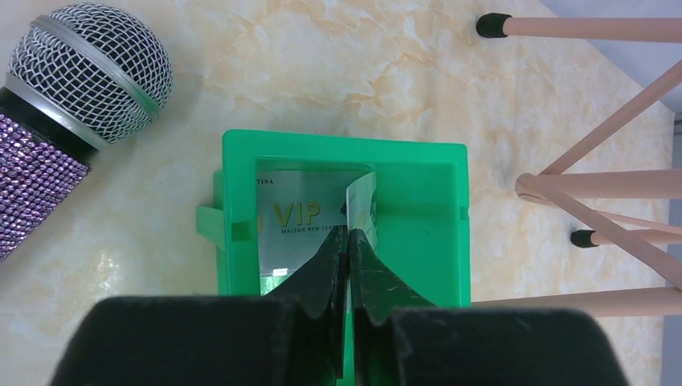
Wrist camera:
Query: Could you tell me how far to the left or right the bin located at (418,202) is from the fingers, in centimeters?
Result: Around 4.0 centimeters right.
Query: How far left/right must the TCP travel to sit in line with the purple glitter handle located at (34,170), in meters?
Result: Maybe 0.108 meters left.
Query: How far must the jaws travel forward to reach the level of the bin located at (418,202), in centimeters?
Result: Around 3.9 centimeters forward.
